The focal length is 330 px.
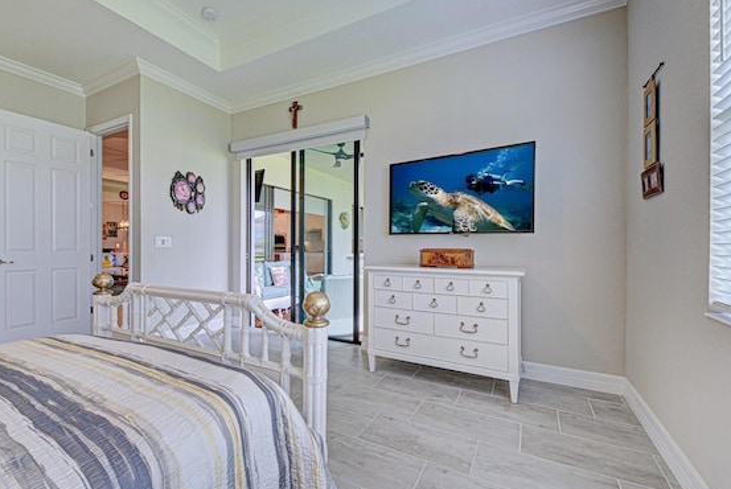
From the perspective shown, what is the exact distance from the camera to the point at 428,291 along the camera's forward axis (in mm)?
2416

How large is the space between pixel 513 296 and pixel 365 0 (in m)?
2.39

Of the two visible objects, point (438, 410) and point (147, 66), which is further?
point (147, 66)

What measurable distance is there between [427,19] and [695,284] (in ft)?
7.73

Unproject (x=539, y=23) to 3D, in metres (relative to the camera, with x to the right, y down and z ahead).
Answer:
(1.27, -1.62, 2.55)

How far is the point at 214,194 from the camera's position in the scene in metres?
3.83

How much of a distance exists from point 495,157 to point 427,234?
0.78 meters

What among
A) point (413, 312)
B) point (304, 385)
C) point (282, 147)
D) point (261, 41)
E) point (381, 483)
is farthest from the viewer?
point (282, 147)

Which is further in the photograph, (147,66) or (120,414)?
(147,66)

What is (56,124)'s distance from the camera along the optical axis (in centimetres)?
320

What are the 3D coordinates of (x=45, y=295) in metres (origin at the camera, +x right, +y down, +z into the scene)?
(-3.08, 0.49, 3.07)

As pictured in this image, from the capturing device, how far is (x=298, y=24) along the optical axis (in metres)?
2.84

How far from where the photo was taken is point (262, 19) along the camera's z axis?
291 centimetres

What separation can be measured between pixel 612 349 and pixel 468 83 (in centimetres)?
223

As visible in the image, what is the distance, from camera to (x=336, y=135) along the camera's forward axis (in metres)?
3.31

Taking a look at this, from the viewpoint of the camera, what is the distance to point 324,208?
429 centimetres

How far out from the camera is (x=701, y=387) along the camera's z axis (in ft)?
4.39

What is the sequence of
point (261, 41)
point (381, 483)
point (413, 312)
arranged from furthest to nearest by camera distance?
point (261, 41)
point (413, 312)
point (381, 483)

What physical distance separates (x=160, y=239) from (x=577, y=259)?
11.8ft

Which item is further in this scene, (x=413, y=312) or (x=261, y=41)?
(x=261, y=41)

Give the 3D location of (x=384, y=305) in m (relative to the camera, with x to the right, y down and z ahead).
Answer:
(0.14, 0.48, 2.59)

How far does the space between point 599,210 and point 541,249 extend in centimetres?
43

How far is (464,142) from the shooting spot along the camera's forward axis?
2.79 m
